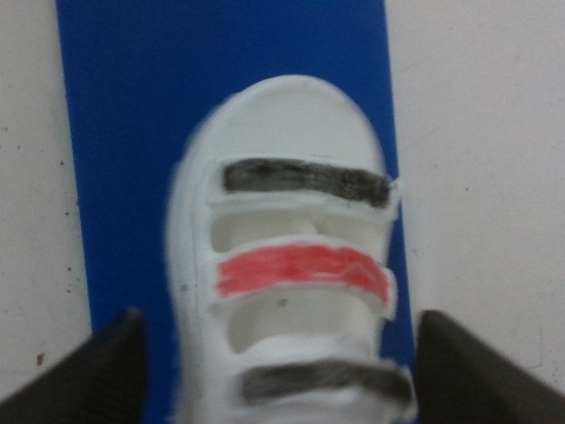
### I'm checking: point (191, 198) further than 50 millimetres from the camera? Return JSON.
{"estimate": true}

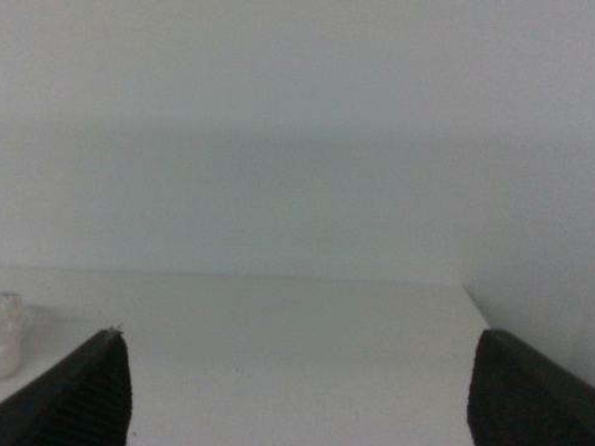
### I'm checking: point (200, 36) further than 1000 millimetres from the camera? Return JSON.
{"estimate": false}

